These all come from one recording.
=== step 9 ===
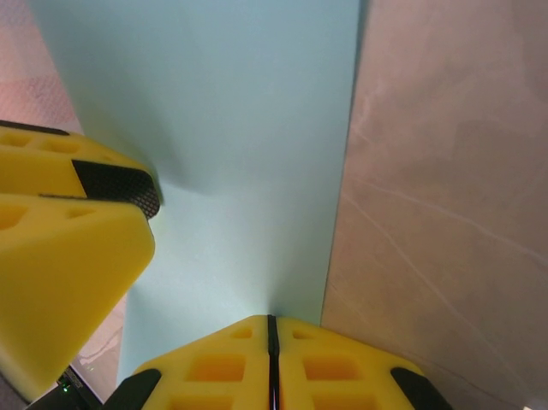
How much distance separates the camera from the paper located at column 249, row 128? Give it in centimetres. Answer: 7.0
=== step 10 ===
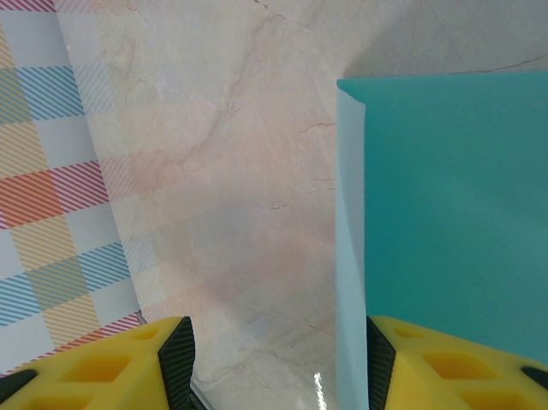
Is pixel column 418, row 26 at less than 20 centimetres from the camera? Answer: Yep
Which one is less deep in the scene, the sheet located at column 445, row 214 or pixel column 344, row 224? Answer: sheet located at column 445, row 214
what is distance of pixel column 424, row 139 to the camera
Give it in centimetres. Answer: 12.2
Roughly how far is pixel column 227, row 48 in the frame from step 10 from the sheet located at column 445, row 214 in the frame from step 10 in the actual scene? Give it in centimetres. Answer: 15.3
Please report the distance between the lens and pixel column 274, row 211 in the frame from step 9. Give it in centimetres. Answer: 7.5
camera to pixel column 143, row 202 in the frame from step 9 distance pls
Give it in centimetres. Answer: 10.4
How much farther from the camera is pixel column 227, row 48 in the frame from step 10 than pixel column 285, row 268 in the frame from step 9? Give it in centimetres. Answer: 12.0
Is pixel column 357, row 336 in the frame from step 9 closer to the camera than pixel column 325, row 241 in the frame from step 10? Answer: Yep
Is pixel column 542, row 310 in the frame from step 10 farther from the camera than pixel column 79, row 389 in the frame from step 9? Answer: Nope
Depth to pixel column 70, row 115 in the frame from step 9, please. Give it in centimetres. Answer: 12.6
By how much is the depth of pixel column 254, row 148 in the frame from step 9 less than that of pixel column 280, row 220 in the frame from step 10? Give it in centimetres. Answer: 13.8
